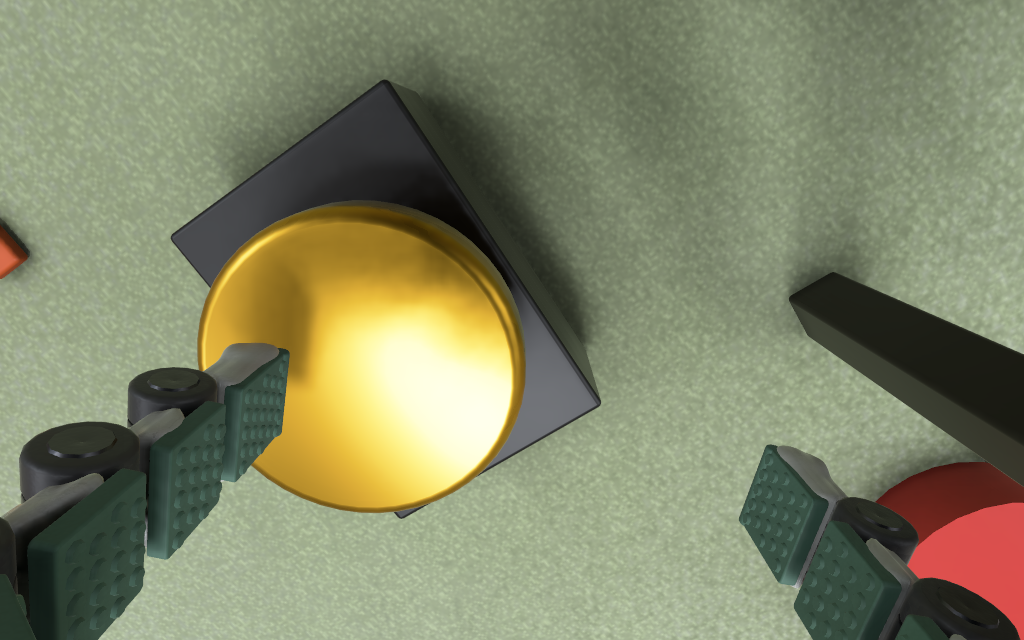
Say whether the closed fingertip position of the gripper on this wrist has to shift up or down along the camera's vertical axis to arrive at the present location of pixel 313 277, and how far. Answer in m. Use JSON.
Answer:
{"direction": "up", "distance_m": 0.040}

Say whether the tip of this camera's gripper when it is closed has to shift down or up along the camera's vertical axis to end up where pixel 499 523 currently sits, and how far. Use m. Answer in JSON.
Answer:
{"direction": "down", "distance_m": 0.070}

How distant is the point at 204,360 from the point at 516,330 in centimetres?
8.4

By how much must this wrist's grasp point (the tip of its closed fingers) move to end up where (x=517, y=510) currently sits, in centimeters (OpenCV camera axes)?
(0.0, 6.3, 14.2)

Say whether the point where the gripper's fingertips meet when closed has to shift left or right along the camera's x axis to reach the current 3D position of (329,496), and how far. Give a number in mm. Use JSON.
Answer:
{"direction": "left", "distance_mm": 55}

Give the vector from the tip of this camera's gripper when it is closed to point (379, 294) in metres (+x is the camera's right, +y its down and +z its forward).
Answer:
(-0.037, -0.035, 0.007)

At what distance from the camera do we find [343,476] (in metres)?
0.170

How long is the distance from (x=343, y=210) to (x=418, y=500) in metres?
0.084

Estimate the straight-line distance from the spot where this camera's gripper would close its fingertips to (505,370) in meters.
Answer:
0.020

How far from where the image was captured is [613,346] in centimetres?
26.3

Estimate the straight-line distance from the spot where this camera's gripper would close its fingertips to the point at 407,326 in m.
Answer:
0.042

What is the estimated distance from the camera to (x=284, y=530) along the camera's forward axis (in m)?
0.294

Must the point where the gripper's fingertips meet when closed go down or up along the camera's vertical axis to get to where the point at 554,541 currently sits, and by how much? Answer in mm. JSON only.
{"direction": "down", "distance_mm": 80}

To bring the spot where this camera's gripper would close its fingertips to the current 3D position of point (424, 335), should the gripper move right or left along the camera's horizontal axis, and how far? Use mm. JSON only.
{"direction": "left", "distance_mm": 26}

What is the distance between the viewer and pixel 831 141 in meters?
0.236

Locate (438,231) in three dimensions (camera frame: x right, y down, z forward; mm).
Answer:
(-19, -22, 151)

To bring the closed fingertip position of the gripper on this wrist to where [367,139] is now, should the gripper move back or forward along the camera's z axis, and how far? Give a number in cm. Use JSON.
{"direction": "forward", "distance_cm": 3.9}

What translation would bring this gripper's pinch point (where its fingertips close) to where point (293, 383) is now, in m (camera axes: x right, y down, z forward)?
(-0.062, -0.012, 0.015)

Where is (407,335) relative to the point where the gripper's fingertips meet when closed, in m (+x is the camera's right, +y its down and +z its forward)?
(-0.030, -0.025, 0.010)

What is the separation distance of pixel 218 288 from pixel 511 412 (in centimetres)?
8.3
